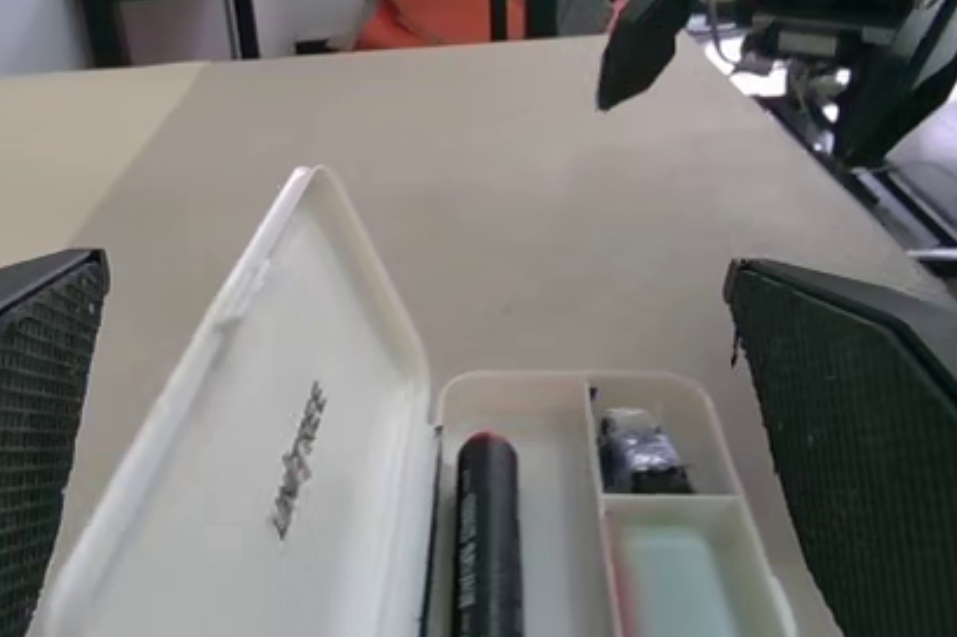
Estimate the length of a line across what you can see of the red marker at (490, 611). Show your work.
Physical size: about 1.7 cm
Edge pixels: (452, 611), (520, 611)
Size in the image = 520 - 452 = 68 px
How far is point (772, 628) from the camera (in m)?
0.216
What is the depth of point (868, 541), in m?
0.074
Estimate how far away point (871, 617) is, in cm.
7.4
